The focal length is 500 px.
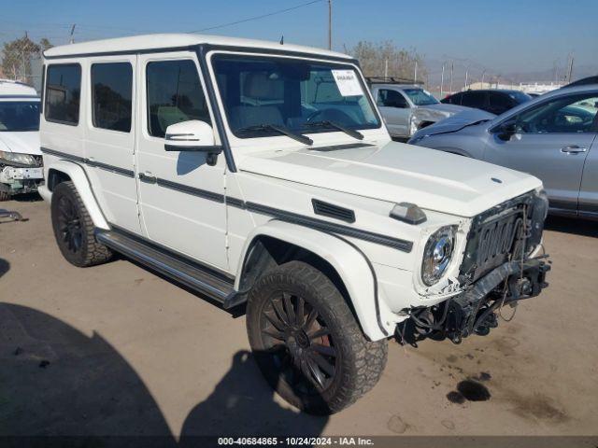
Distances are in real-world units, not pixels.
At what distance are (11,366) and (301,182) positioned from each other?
7.83 ft

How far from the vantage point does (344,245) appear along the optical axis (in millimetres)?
2588

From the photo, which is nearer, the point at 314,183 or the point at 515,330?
the point at 314,183

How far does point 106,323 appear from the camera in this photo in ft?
13.2

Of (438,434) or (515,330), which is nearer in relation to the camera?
(438,434)

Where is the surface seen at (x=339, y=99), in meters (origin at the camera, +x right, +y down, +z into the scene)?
(0.33, -1.01, 4.04)

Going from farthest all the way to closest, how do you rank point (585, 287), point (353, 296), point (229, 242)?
1. point (585, 287)
2. point (229, 242)
3. point (353, 296)

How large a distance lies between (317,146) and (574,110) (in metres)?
4.17

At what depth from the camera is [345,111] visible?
406cm

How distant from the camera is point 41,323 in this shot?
404cm

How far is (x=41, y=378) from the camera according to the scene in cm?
330

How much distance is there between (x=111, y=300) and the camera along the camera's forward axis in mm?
4430

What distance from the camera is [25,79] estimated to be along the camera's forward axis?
22562 mm

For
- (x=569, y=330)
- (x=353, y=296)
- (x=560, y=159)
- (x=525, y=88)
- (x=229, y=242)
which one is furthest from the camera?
(x=525, y=88)

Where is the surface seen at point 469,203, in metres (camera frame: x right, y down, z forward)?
(0.87, -0.11, 2.56)

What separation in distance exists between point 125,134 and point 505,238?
2927 mm

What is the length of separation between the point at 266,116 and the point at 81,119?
6.82 feet

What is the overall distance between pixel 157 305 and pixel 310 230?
7.00ft

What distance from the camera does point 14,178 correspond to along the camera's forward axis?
7.35 metres

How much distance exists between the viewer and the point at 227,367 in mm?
3436

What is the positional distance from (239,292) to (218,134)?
1.01m

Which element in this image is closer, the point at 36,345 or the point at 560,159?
the point at 36,345

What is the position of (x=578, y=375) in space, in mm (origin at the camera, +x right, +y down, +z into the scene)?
(1875, 1017, 3352)
